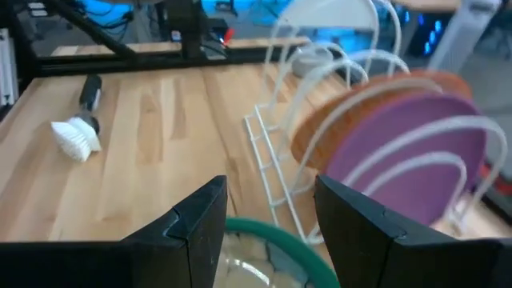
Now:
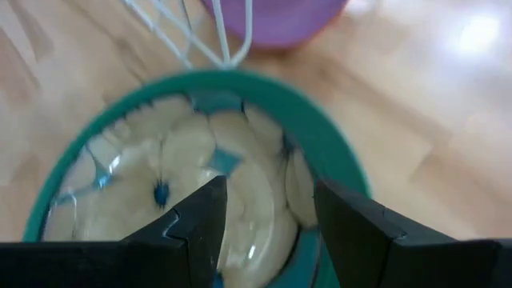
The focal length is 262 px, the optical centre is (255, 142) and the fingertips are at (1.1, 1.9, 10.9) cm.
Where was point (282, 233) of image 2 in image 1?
out of view
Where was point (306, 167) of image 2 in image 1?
out of view
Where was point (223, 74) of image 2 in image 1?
[303, 245]
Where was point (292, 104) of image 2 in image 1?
out of view
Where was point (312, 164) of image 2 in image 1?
out of view
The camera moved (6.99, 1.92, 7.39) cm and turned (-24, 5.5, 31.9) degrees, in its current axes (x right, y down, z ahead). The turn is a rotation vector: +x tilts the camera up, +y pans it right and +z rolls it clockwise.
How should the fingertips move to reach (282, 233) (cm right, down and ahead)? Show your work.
In image 1: out of view, so can't triangulate
Depth by eye: about 17.6 cm
Right of the camera = (x - centre x) * depth / focal length = (282 - 255) * 17.6 / 262 = 1.8 cm
Down from the camera = (y - centre y) * depth / focal length = (233 - 142) * 17.6 / 262 = 6.1 cm
Offset = (right, down, depth) - fingertips = (1.8, 6.1, 17.6) - (1.1, 1.9, 10.9) = (0.7, 4.2, 6.7) cm
Between the fingers? no
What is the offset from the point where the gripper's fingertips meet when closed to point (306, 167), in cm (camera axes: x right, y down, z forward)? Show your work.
In image 1: out of view, so can't triangulate
Depth by eye: about 18.0 cm
Right of the camera = (x - centre x) * depth / focal length = (306 - 255) * 18.0 / 262 = 3.5 cm
Down from the camera = (y - centre y) * depth / focal length = (167 - 142) * 18.0 / 262 = 1.7 cm
Offset = (right, down, depth) - fingertips = (3.5, 1.7, 18.0) - (1.1, 1.9, 10.9) = (2.4, -0.2, 7.1) cm
Between the fingers? no
